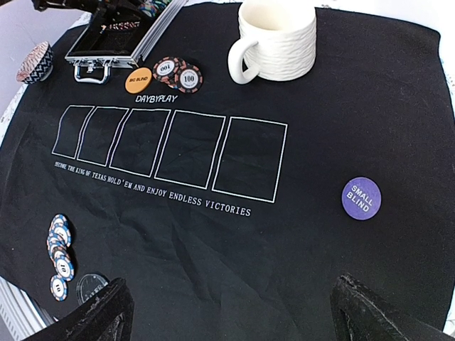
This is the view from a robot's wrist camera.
How far past the fingertips, in the pointing direction, is the orange disc near (138, 81), in centimetres? Roughly is fine. Answer in a sentence. For the fingertips to be even with the orange disc near (138, 81), the arm must advance 31 cm.
what correction lines the end effector up with the orange disc near (138, 81)? horizontal and vertical
Use centimetres. Roughly is fine. Answer in a sentence. The gripper is lined up with the orange disc near (138, 81) once it moves 14 cm left and 6 cm up.
